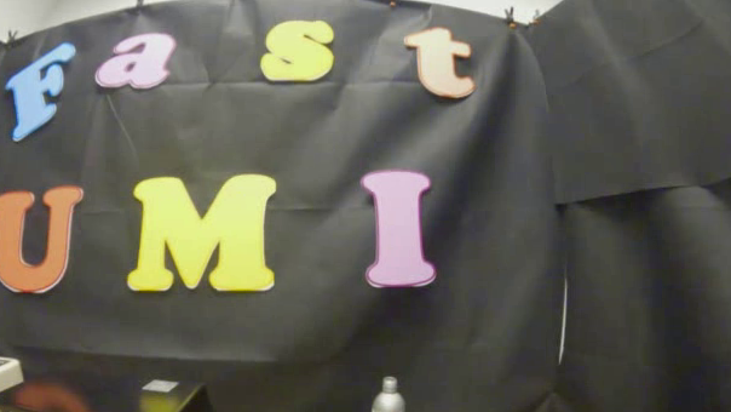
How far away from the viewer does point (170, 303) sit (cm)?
Approximately 76.8 centimeters.

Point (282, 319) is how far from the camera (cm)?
Depth: 80.9 centimeters.

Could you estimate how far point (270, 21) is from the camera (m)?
I'd say 1.023 meters.

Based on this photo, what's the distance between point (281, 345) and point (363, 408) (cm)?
My estimate is 26.2 centimeters.

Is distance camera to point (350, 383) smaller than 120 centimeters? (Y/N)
Y.

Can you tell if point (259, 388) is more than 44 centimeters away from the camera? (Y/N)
Y.

